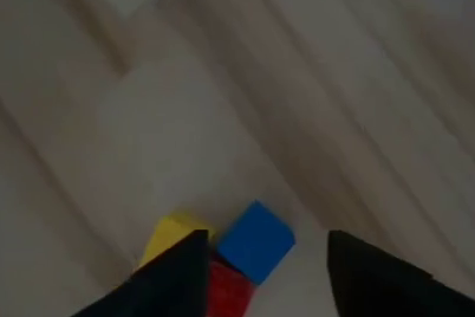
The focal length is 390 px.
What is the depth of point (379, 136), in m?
0.212
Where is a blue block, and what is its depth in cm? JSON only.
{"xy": [256, 243], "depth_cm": 19.4}
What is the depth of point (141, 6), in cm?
22.3
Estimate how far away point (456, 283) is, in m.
0.213
